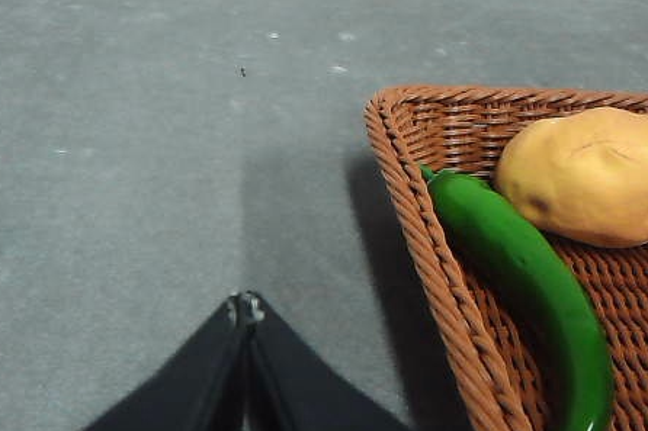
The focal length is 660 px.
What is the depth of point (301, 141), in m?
0.430
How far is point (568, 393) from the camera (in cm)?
23.6
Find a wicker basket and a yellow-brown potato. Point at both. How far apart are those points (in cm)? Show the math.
Wicker basket: pixel (642, 289), depth ≈ 30.3 cm
Yellow-brown potato: pixel (603, 177), depth ≈ 29.5 cm
Offset in the image plane ≈ 5.6 cm
Depth offset = 30.3 - 29.5 = 0.8 cm
Distance = √(offset in the image plane² + depth offset²) = √(5.6² + 0.8²) = 5.7 cm
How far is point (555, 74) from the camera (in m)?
0.541
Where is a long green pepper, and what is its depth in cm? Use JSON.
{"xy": [539, 289], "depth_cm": 26.4}
